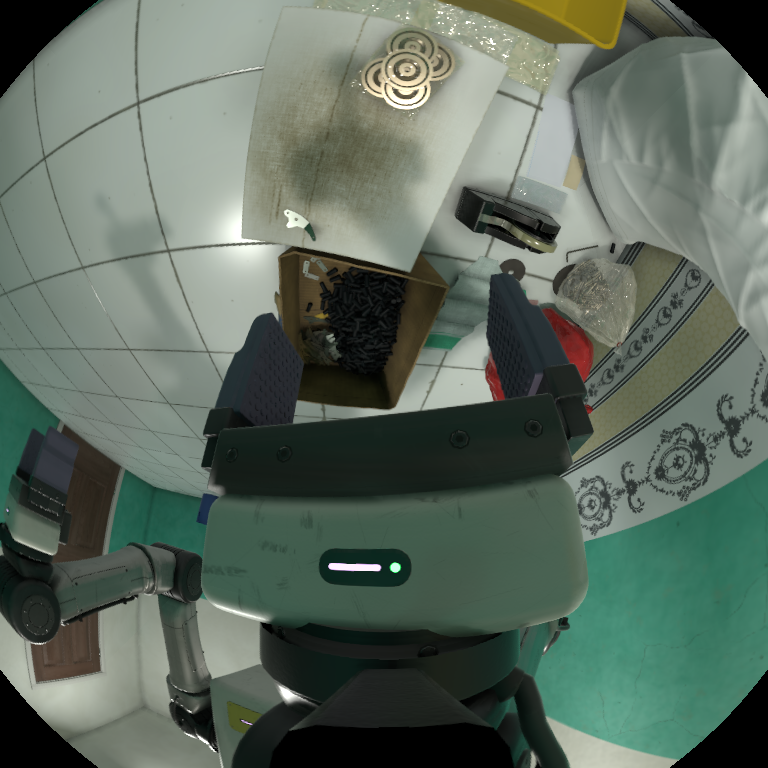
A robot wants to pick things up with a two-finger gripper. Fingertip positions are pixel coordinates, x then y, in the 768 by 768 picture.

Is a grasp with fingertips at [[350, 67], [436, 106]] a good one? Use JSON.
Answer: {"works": true}

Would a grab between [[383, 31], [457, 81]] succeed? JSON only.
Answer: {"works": true}

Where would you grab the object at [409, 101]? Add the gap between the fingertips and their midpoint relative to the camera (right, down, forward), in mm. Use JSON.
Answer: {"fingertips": [[372, 47], [442, 91]], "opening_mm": 79, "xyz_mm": [22, -285, 146]}

